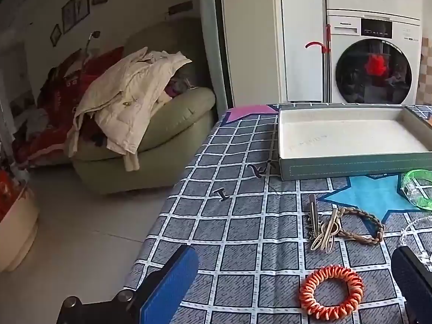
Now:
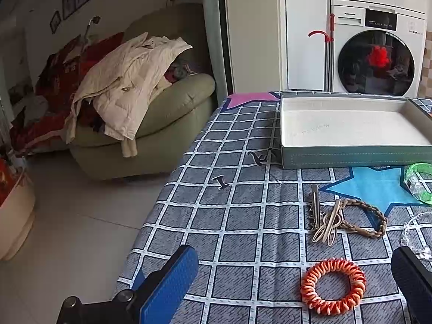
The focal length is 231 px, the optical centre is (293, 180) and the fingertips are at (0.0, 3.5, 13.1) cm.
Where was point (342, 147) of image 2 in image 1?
[339, 157]
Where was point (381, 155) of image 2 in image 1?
[378, 163]
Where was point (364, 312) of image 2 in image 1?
[362, 317]
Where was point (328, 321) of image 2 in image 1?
out of view
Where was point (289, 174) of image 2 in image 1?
[287, 186]
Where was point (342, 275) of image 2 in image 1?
[340, 282]
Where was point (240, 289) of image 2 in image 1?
[241, 297]
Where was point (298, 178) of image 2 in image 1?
[297, 189]
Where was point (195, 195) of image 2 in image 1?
[197, 207]
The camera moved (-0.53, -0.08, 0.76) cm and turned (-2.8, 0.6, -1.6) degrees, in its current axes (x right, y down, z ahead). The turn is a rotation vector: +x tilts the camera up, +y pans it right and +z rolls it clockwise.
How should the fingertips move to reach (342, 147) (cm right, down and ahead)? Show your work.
Match in image 1: (339, 157)
Lens distortion: small
Without the rotation = (339, 157) rotated by (2.8, -0.6, 1.6) degrees = (338, 147)
Disparity in x = 338 - 342 = -4 px, too small to triangulate
Depth ≈ 29.2 cm
Right of the camera ≈ 6.3 cm
Down from the camera ≈ -4.3 cm
From the fingertips = (right, down, depth) - fingertips = (6.3, -4.3, 29.2) - (0.0, 3.5, 13.1) = (6.3, -7.8, 16.1) cm
Would the fingertips close on that exact spot? no
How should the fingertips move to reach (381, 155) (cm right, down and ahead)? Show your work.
Match in image 1: (378, 163)
Lens distortion: small
Without the rotation = (378, 163) rotated by (2.8, -0.6, 1.6) degrees = (376, 154)
Disparity in x = 376 - 381 = -5 px, too small to triangulate
Depth ≈ 30.2 cm
Right of the camera ≈ 12.1 cm
Down from the camera ≈ -3.5 cm
From the fingertips = (right, down, depth) - fingertips = (12.1, -3.5, 30.2) - (0.0, 3.5, 13.1) = (12.1, -7.0, 17.1) cm
Would the fingertips close on that exact spot? no
